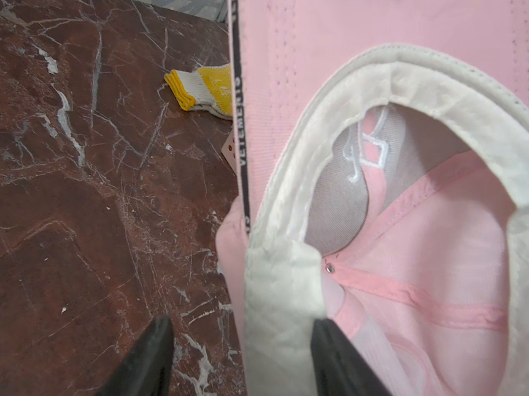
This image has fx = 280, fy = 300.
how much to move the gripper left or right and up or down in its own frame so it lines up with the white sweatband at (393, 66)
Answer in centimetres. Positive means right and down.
(6.0, -7.1)
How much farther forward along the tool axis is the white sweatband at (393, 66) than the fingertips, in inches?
2.2
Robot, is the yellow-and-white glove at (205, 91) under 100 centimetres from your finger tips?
yes
